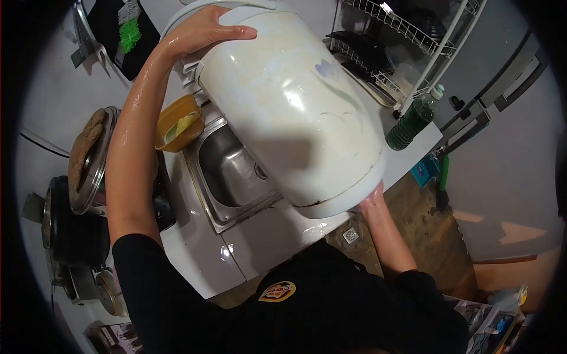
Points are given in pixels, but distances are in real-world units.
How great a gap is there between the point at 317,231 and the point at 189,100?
0.564m

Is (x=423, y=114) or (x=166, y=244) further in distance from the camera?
(x=166, y=244)

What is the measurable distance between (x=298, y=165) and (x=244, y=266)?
0.330 metres

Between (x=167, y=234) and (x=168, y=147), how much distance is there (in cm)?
26.4

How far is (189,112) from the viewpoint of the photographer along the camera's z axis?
1.788ft

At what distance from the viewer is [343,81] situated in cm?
24.6

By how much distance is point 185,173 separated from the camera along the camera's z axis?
501 mm

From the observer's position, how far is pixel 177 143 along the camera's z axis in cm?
47.4

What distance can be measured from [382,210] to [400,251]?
0.099 meters

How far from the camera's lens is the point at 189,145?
0.541 meters

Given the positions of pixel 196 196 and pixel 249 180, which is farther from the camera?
pixel 249 180

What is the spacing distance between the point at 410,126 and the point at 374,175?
10.67 inches

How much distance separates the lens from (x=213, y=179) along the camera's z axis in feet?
2.010

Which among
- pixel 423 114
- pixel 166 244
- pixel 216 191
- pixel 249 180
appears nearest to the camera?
pixel 423 114

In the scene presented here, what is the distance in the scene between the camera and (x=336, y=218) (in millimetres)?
459

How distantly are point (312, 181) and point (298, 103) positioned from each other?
4.30 inches

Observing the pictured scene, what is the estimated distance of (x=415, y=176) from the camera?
135.4 cm

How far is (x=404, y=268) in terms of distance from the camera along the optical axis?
0.939ft

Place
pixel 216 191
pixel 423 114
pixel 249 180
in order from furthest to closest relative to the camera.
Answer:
1. pixel 249 180
2. pixel 216 191
3. pixel 423 114

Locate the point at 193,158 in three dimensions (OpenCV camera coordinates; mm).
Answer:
(-319, -50, 528)

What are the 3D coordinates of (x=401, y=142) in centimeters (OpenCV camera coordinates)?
(34.0, -9.5, 48.0)

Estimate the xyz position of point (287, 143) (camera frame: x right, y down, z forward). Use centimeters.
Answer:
(-0.5, -3.9, 23.6)
